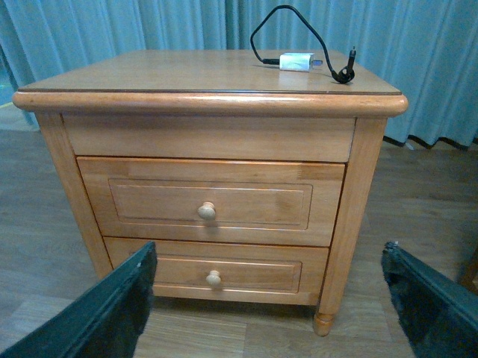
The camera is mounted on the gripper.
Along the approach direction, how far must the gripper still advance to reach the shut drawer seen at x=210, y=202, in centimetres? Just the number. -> 28.8
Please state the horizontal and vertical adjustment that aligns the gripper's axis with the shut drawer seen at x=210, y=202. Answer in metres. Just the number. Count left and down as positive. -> [0.051, 0.174]
